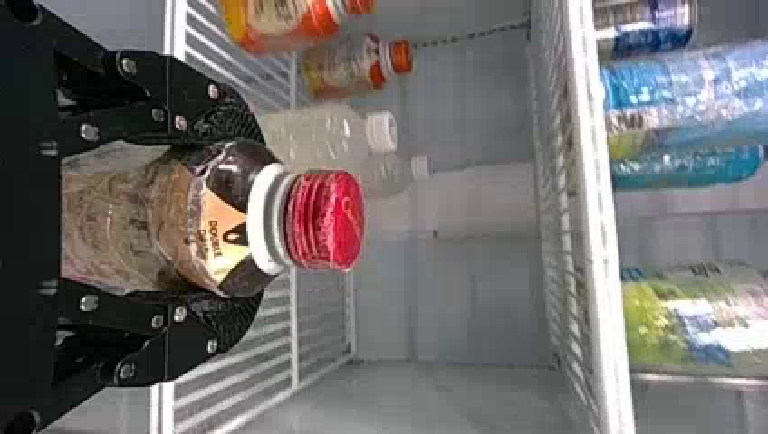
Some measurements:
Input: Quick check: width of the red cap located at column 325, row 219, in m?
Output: 0.031 metres or so.
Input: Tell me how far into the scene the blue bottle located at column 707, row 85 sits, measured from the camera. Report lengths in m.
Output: That's 0.233 metres.
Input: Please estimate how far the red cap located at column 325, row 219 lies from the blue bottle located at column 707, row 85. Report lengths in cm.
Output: 24.4 centimetres
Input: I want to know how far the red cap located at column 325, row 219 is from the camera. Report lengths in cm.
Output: About 14.2 centimetres from the camera.
